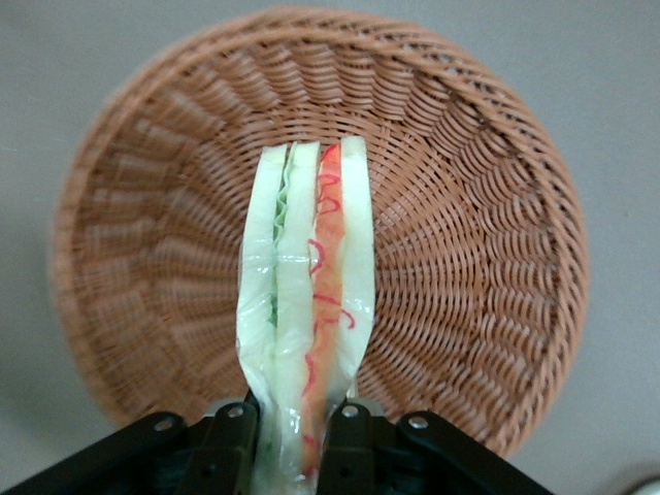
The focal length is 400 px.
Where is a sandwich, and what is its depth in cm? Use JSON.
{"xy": [304, 299], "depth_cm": 15.4}
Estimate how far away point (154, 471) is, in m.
0.10
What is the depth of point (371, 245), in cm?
16.7
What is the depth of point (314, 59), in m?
0.20
